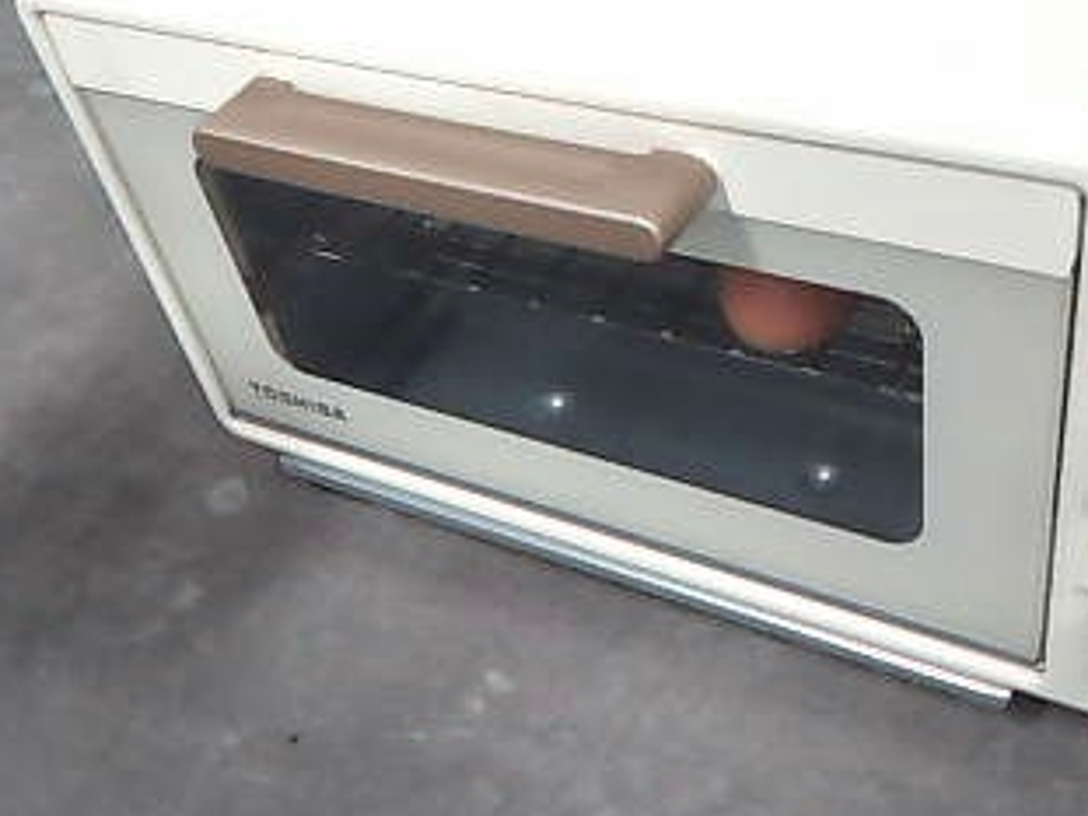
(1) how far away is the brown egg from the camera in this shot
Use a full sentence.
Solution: The image puts the brown egg at a depth of 39.9 centimetres.
